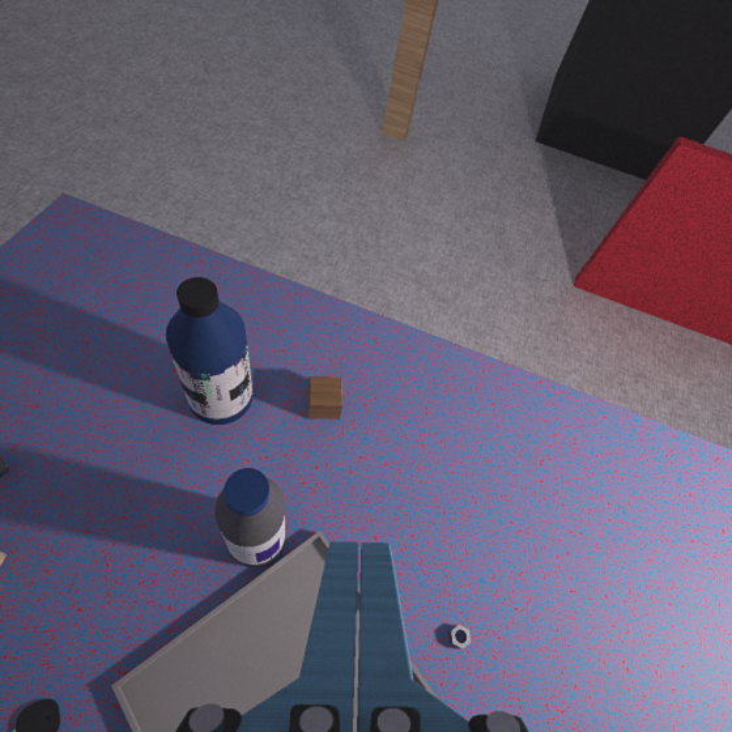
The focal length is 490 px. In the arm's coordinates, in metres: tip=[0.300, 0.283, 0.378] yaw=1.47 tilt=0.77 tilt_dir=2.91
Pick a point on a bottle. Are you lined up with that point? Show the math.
Bottle: pixel (251, 518)
Where the gripper would land if lowered straight down: (305, 641)
Gap right in the picture ≈ -0.048 m
Gap up in the picture ≈ 0.068 m
Picture right, in the arm's axes = (cos(yaw), sin(yaw)) = (cos(1.47), sin(1.47)) = (0.101, 0.995)
Picture up, in the arm's axes = (-sin(yaw), cos(yaw)) = (-0.995, 0.101)
Move = gap right × picture right + gap up × picture up = -0.048 × (0.101, 0.995) + 0.068 × (-0.995, 0.101) = (-0.073, -0.041) m
Goal = tip + move = (0.300, 0.283) + (-0.073, -0.041) = (0.227, 0.242) m
Length of the move = √((-0.073)² + (-0.041)²) = 0.084 m
Lined up (within 0.02 m)? 0.084 ≥ 0.02, so no
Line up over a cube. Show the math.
Cube: pixel (324, 398)
Where the gripper would land if lowered straight down: (305, 641)
Gap right in the picture ≈ 0.000 m
Gap up in the picture ≈ 0.214 m
Picture right, in the arm's axes = (cos(yaw), sin(yaw)) = (cos(1.47), sin(1.47)) = (0.101, 0.995)
Picture up, in the arm's axes = (-sin(yaw), cos(yaw)) = (-0.995, 0.101)
Move = gap right × picture right + gap up × picture up = 0.000 × (0.101, 0.995) + 0.214 × (-0.995, 0.101) = (-0.213, 0.022) m
Goal = tip + move = (0.300, 0.283) + (-0.213, 0.022) = (0.087, 0.305) m
Length of the move = √((-0.213)² + 0.022²) = 0.214 m
Lined up before the move (within 0.02 m)? 0.214 ≥ 0.02, so no
